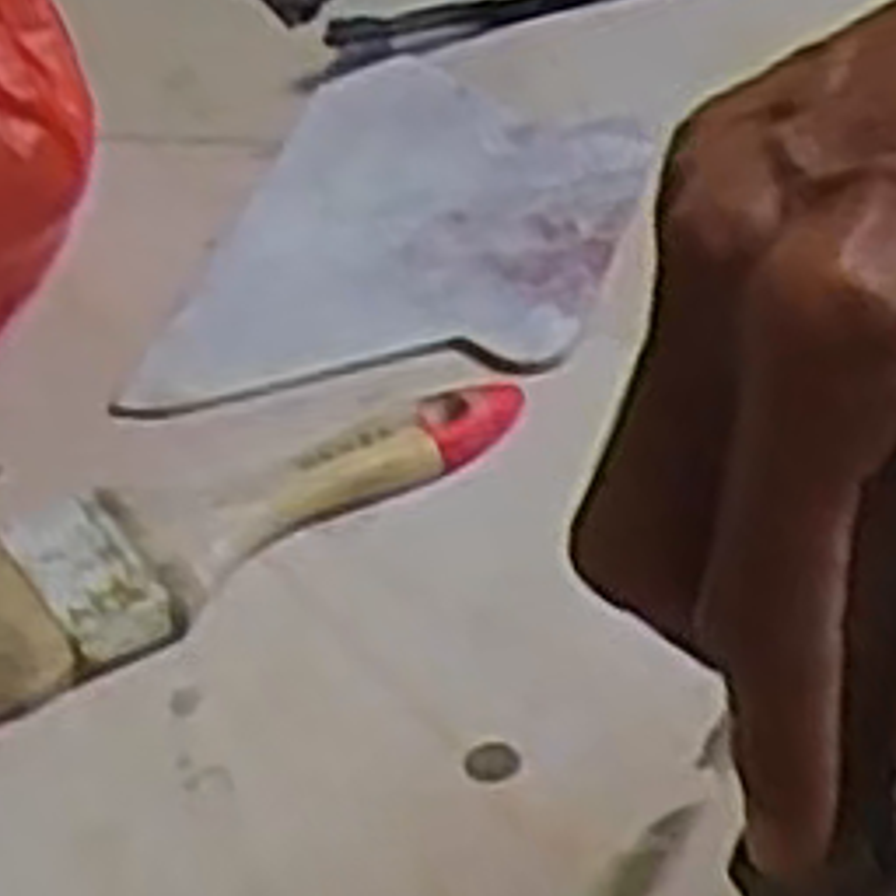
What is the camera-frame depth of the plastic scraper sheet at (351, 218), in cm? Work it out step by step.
Opposite edges: (116, 410), (648, 139)
Actual size parallel to the image plane ≈ 19.5 cm
Size in pixels = sqrt((648 - 116)^2 + (410 - 139)^2) = 597 px
Focal length ≈ 2230 px
Depth = focal length * actual size / size in pixels = 2230 * 19.5 / 597 = 72.8 cm
